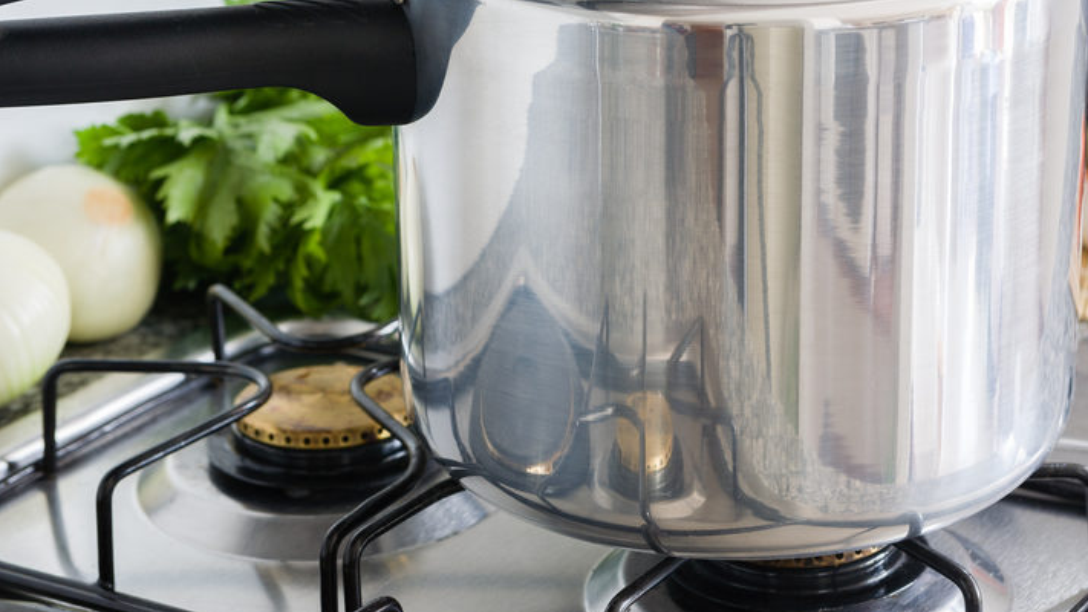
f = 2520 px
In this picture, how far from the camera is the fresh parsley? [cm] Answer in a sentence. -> Measured from the camera, the fresh parsley is 117.7 centimetres away.
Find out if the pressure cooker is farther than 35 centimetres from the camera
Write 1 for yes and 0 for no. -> 1
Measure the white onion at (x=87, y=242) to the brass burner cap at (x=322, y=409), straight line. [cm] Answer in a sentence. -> A straight line from the white onion at (x=87, y=242) to the brass burner cap at (x=322, y=409) would be 17.5 centimetres long.
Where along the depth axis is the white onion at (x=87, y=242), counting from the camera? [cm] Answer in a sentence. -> The distance between the lens and the white onion at (x=87, y=242) is 115.7 centimetres.
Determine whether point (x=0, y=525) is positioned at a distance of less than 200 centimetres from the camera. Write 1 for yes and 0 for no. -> 1
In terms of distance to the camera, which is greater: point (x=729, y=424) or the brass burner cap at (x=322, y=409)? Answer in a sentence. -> Of point (x=729, y=424) and the brass burner cap at (x=322, y=409), the more remote from the camera is the brass burner cap at (x=322, y=409).
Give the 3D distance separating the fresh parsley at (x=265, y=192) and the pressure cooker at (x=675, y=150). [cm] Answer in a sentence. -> The segment joining the fresh parsley at (x=265, y=192) and the pressure cooker at (x=675, y=150) has a length of 42.4 centimetres.
